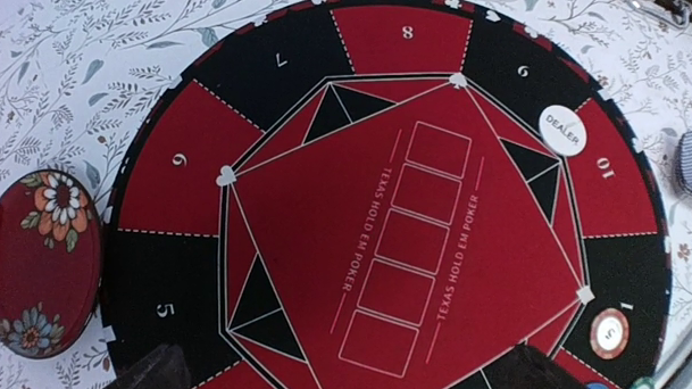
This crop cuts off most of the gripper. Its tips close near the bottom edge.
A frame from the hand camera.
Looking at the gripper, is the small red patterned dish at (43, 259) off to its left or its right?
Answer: Left
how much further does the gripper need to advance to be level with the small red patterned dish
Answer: 5.2 inches
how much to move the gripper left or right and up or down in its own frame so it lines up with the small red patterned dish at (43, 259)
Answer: Left by 9.9 inches, down by 3.4 inches
